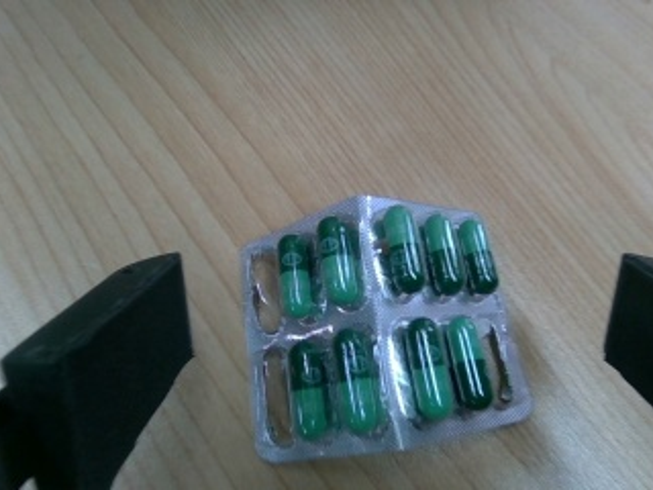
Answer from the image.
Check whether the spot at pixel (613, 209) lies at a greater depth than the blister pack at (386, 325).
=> yes
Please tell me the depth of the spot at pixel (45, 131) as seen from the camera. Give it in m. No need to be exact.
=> 0.15 metres
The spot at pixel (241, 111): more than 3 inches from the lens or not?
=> yes
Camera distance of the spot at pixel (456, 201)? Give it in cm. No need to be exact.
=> 13 centimetres
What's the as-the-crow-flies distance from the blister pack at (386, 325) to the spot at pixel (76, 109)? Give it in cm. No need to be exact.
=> 12 centimetres
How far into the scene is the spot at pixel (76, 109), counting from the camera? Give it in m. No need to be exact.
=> 0.15 metres
